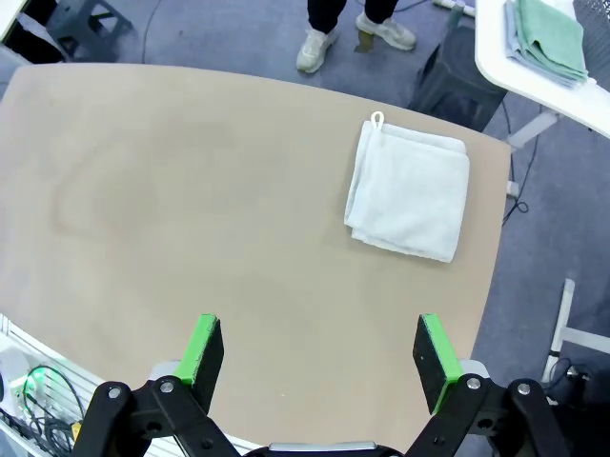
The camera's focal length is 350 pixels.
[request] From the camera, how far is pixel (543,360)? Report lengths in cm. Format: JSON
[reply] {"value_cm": 130.3}
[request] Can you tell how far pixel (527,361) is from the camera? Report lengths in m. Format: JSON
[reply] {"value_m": 1.311}
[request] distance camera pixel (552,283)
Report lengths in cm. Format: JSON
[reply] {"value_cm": 133.5}
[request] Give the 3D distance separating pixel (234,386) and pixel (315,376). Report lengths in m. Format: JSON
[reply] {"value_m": 0.130}
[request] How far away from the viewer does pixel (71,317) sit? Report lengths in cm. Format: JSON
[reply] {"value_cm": 53.8}
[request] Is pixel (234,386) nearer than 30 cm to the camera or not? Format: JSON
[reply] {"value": false}
